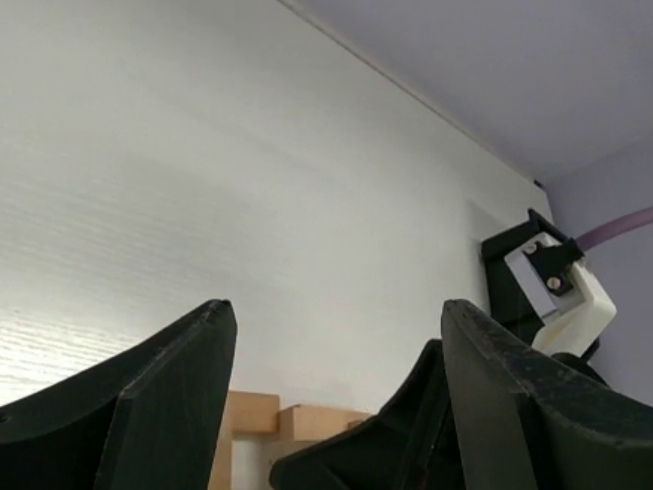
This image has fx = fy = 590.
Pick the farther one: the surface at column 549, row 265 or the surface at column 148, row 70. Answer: the surface at column 148, row 70
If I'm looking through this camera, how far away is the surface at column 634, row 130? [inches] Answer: 33.9 inches
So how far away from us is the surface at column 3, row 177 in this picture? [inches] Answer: 13.2 inches
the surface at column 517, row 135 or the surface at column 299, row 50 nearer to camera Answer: the surface at column 299, row 50
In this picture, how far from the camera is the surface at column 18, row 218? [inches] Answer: 13.1 inches
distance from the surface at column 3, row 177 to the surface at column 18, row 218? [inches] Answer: 1.0 inches
